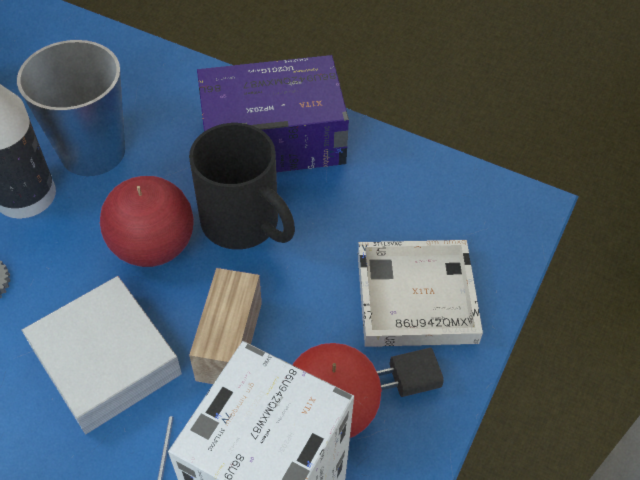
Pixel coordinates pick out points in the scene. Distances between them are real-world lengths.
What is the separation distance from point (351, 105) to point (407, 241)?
101.1 centimetres

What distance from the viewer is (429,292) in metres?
0.724

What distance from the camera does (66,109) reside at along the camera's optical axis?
0.709m

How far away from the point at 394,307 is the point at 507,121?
106.7cm

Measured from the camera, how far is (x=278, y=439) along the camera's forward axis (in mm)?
436

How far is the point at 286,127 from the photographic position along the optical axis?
29.79 inches

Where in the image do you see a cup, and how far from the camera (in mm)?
[75,83], 791 mm

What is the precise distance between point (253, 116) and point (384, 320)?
0.223 meters

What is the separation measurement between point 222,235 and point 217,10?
1263 millimetres

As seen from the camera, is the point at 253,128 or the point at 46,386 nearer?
the point at 46,386

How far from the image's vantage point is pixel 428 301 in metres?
0.718

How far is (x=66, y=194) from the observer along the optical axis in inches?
30.96

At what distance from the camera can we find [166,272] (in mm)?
736

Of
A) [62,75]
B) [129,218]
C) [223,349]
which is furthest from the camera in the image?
[62,75]

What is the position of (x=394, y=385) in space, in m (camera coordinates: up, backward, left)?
(-0.117, -0.664, -0.060)

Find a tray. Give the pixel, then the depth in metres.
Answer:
(418, 293), 0.723 metres

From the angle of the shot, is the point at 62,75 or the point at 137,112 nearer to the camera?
the point at 62,75

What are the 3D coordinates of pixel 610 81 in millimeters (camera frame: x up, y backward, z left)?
(337, -1761, -618)

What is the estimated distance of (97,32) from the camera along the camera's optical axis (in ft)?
3.026
